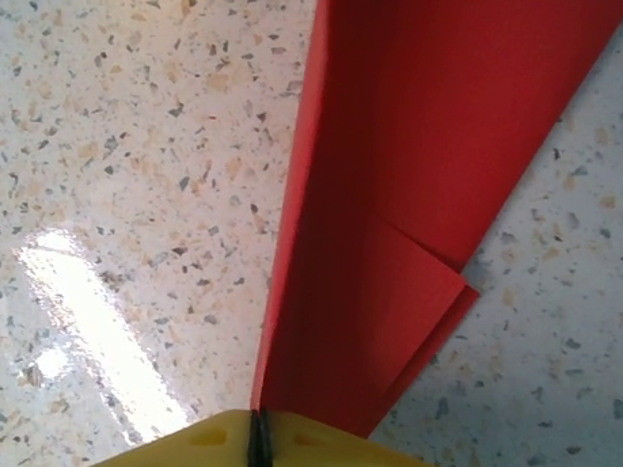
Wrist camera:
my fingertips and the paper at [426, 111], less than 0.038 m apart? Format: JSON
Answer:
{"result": false}
